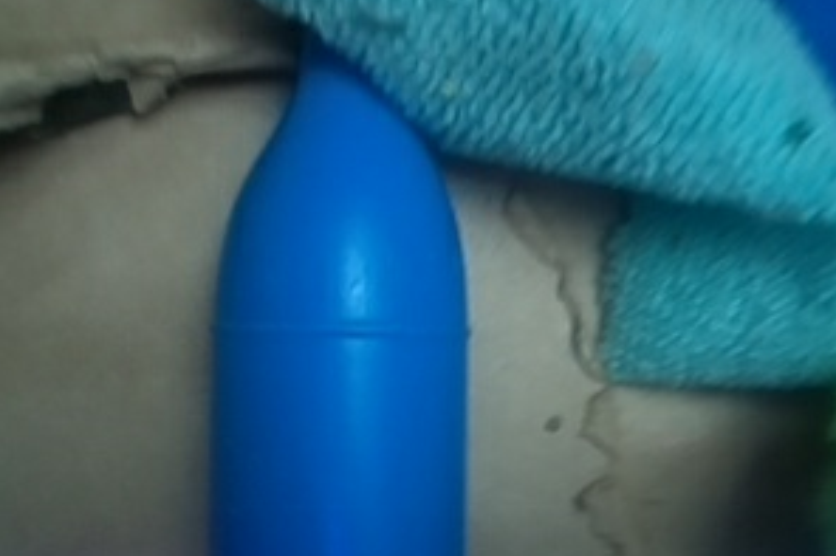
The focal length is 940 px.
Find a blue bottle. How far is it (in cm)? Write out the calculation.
Pixel: (340, 421)
Edges: (213, 410), (464, 410)
Size in the image = 464 − 213 = 251 px
True size ≈ 3.2 cm
Depth = focal length × true size / size in the image = 940 × 3.2 / 251 = 12.0 cm
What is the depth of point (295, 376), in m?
0.114
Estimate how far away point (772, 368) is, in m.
0.128
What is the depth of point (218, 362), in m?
0.121
